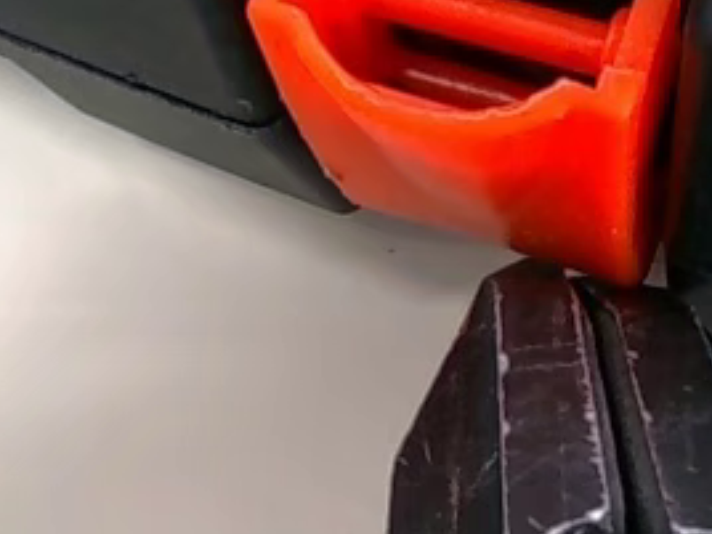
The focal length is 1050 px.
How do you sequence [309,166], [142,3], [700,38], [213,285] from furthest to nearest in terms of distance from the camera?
1. [213,285]
2. [309,166]
3. [142,3]
4. [700,38]

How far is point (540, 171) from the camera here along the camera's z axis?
66mm

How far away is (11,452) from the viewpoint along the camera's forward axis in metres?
0.122

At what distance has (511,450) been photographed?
64 millimetres

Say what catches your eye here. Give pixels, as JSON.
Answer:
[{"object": "orange latch", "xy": [471, 91]}]

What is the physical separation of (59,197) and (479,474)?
0.085 meters

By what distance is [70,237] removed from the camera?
13.1cm

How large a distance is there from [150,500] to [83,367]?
1.8cm

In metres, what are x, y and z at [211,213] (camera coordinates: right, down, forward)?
(-0.016, -0.006, 0.125)

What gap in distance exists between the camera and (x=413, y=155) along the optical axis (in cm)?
6.9

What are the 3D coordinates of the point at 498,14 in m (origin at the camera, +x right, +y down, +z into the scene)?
(0.009, -0.017, 0.069)

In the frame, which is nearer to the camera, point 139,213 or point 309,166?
point 309,166

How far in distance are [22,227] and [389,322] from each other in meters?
0.051

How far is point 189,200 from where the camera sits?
128 millimetres

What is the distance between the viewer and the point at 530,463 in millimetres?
63

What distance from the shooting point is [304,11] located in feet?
0.222

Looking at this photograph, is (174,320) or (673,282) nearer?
(673,282)
